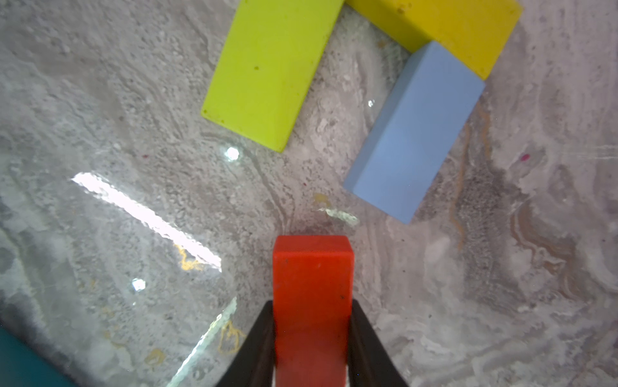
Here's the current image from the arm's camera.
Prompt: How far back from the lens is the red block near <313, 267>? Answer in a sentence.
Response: In camera coordinates, the red block near <313, 267> has a depth of 77 mm.

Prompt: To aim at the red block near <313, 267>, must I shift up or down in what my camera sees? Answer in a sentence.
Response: In the wrist camera frame, the gripper points at the red block near <313, 267> by going up.

